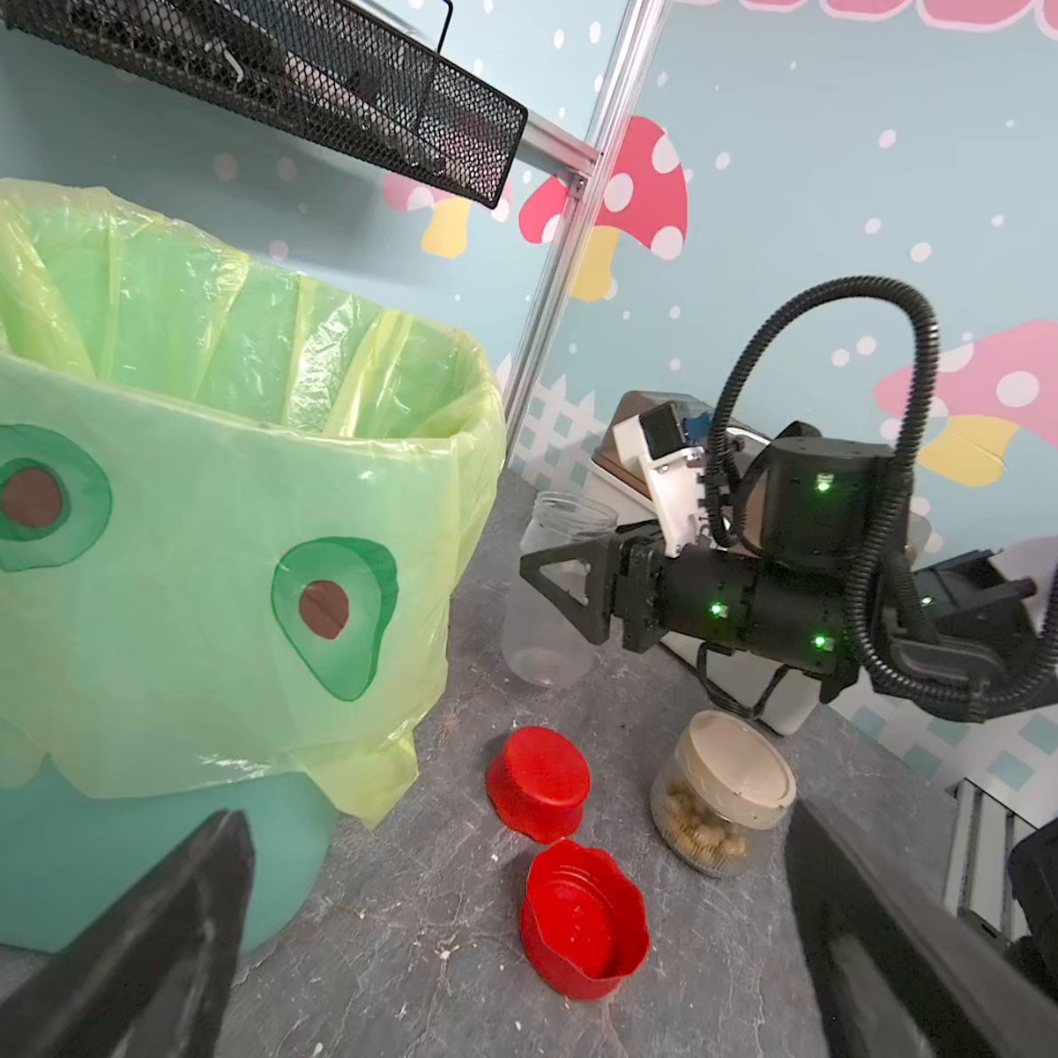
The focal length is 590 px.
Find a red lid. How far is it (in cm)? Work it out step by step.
Pixel: (541, 777)
Edge pixels: (494, 761), (582, 805)
Span in pixels = √((582 - 494)² + (805 - 761)²) = 98 px
Real span ≈ 6.4 cm
Depth = focal length · real span / span in pixels = 590 · 6.4 / 98 = 38.5 cm
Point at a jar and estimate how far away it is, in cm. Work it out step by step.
Pixel: (724, 791)
Edge pixels: (684, 860), (762, 735)
Span in pixels = √((762 - 684)² + (860 - 735)²) = 147 px
Real span ≈ 10.0 cm
Depth = focal length · real span / span in pixels = 590 · 10.0 / 147 = 40.1 cm
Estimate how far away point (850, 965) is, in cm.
8.1
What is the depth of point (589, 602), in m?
0.390
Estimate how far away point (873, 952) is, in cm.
7.4
